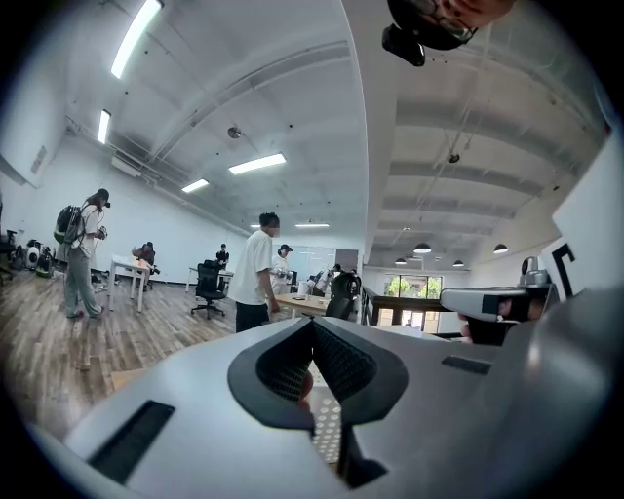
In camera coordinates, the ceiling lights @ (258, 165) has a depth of 2.27 m.
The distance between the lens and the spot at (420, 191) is 3.42 m.
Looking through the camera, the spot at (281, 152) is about 2.01 m away.
